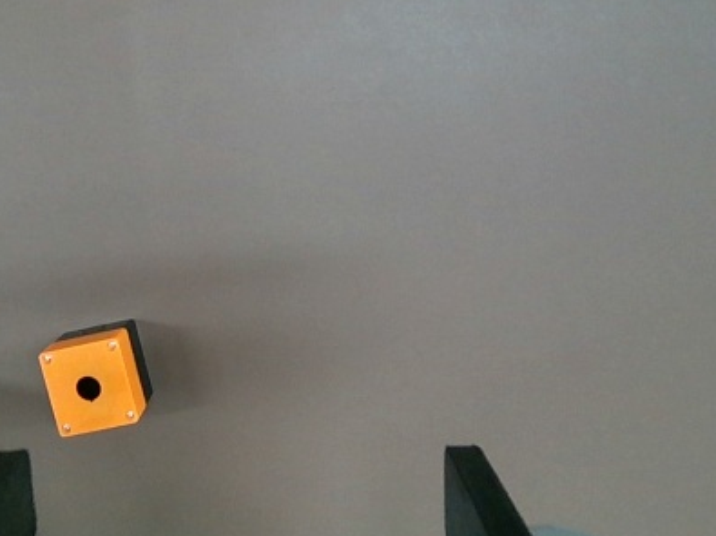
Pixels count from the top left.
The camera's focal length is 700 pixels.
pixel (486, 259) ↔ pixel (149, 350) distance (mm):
326
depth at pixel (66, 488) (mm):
679
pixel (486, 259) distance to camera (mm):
663
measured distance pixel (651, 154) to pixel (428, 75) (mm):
215
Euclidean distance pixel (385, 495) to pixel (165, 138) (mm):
400
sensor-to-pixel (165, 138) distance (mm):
619
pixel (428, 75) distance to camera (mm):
625
